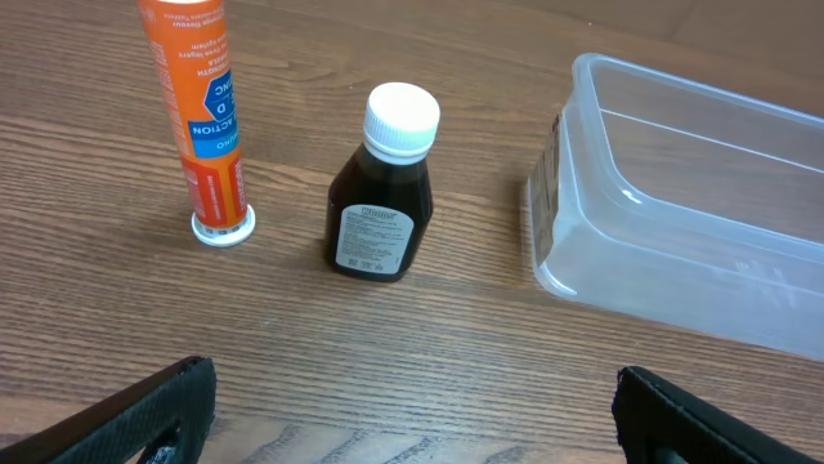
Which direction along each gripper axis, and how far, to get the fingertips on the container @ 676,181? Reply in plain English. Using the gripper's own axes, the move from the fingertips to the container @ 676,181 is 8.1 inches to the right, 1.3 inches down and 9.4 inches forward.
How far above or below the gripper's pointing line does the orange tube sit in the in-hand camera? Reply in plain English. In the gripper's frame, the orange tube sits relative to its pointing line, up or down, at 2.9 inches up.
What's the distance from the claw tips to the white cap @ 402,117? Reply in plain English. Distance from the fingertips to the white cap @ 402,117: 4.0 inches.
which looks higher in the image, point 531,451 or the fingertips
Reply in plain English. The fingertips are higher in the image.
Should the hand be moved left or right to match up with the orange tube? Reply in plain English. Relative to the gripper, the orange tube is on the left.
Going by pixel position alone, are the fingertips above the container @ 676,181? No.
